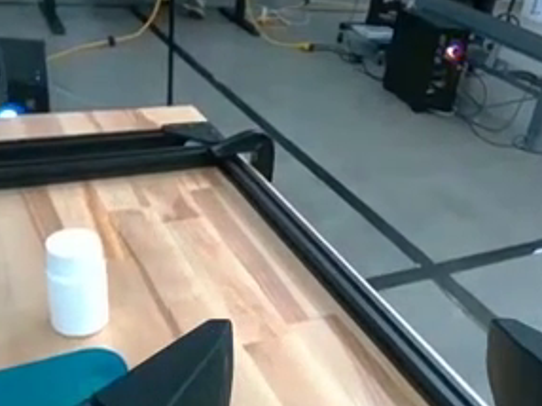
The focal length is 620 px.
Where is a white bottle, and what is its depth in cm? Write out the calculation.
Position in the image: (78, 287)
Edge pixels: (73, 228), (81, 336)
Span in the image = sqrt((81 - 73)^2 + (336 - 228)^2) = 108 px
True span: about 7.8 cm
Depth = focal length * true span / span in the image = 620 * 7.8 / 108 = 44.8 cm
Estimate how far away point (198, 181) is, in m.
0.68
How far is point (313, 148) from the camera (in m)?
3.00
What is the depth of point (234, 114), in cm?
325.0
